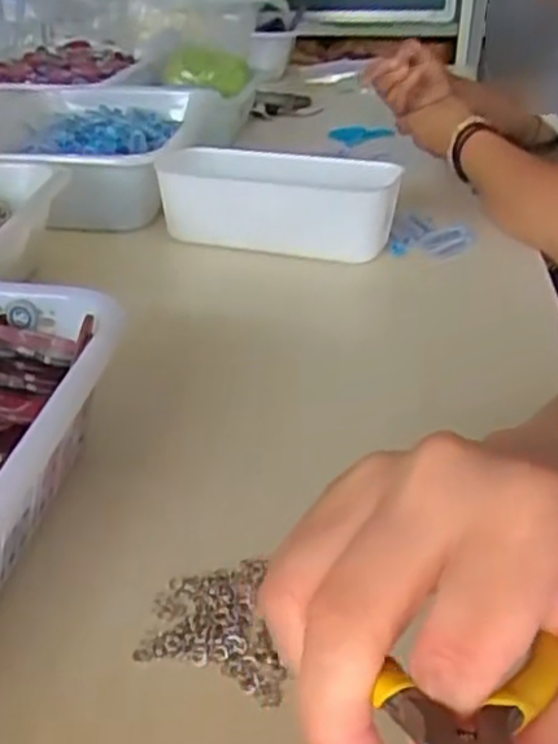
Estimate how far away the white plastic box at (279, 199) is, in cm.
73.8
